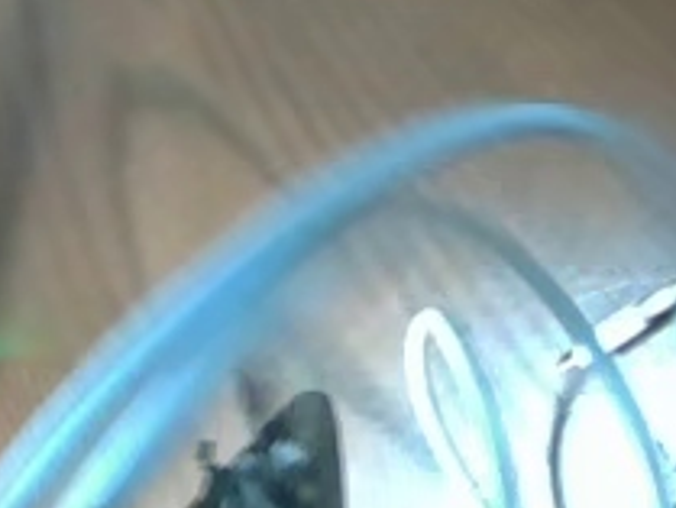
Query: I'm trying to tell which is farther from the camera, pixel (292, 88) or pixel (8, 241).
Result: Pixel (8, 241).
Query: Of pixel (570, 328) and pixel (76, 208), which one is farther from the camera?
Result: Pixel (76, 208).
Query: Tell me the distance from the camera to pixel (211, 11).
Result: Roughly 33.6 cm.
Query: Tell me the distance from the viewpoint to pixel (98, 231).
Result: Roughly 36.6 cm.
Query: How distant is pixel (98, 231) from pixel (211, 11)?
Result: Roughly 8.4 cm.
Query: Give me the range from the camera to pixel (215, 43).
Result: Roughly 33.4 cm.
